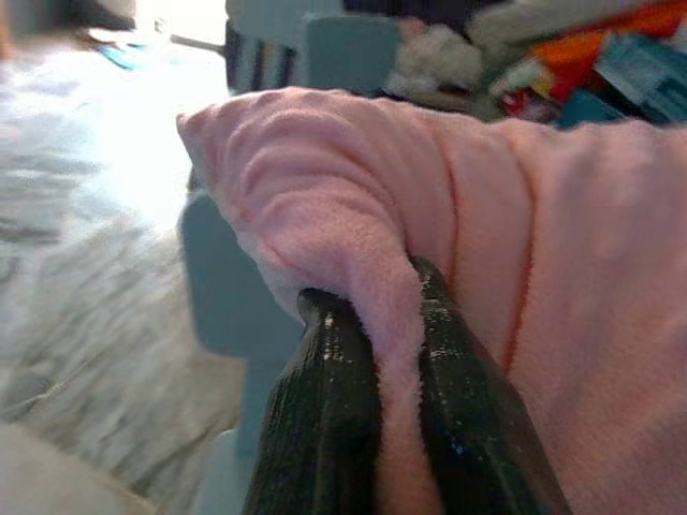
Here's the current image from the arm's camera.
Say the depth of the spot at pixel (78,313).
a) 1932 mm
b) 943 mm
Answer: b
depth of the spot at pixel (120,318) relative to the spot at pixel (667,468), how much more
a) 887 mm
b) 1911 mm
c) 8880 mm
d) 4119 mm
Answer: a
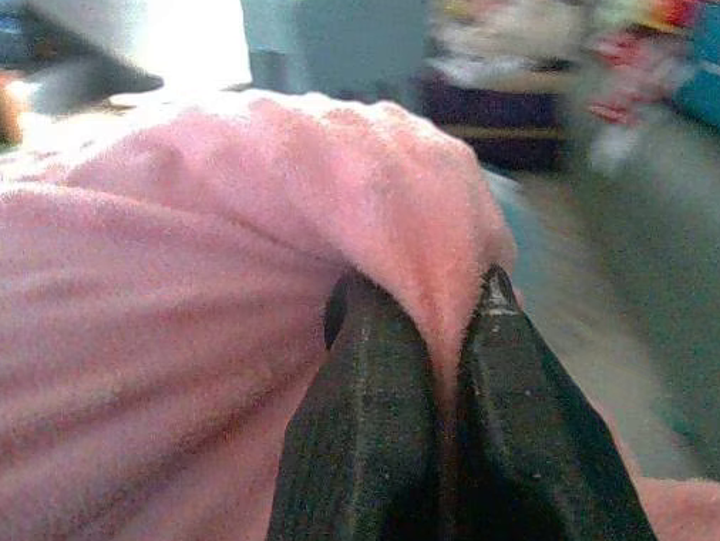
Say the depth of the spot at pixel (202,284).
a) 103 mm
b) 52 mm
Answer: a
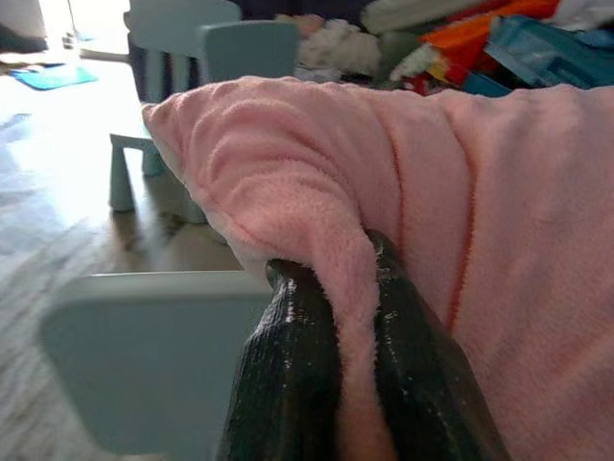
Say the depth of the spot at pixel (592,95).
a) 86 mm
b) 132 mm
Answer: b
